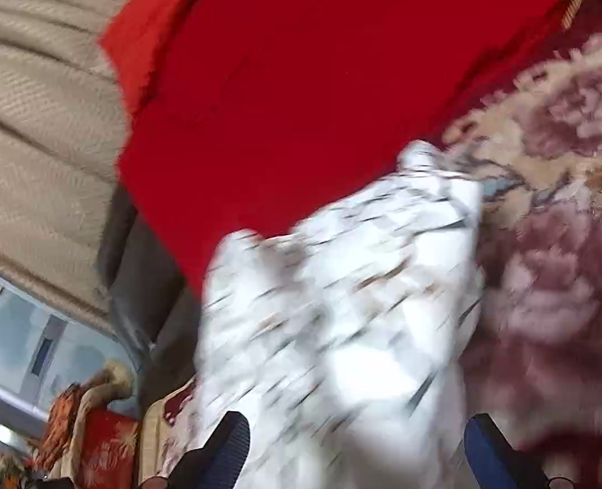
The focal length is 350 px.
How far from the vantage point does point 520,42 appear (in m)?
0.294

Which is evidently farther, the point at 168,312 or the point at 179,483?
the point at 168,312

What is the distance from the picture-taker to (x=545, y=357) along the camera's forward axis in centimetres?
14.1

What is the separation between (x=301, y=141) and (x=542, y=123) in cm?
34.8

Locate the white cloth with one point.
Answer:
(347, 346)

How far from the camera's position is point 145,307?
0.984 m

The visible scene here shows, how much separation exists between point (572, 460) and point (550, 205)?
0.527ft

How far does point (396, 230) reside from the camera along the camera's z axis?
0.188 m

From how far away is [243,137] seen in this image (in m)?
0.570

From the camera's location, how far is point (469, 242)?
6.52 inches

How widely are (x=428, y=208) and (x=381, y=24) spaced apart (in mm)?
351

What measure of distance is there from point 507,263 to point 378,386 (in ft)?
0.428

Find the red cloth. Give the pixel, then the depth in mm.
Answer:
(322, 71), 455 mm

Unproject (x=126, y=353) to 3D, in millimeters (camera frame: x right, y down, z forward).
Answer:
(-786, 435, 1322)

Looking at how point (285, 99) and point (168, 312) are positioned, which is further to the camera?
point (168, 312)

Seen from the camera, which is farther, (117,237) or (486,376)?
(117,237)

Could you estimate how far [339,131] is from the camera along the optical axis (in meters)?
0.464

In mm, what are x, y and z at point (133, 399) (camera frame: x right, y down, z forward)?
(-644, 530, 1073)

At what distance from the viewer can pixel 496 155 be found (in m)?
0.252

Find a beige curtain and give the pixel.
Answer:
(19, 95)
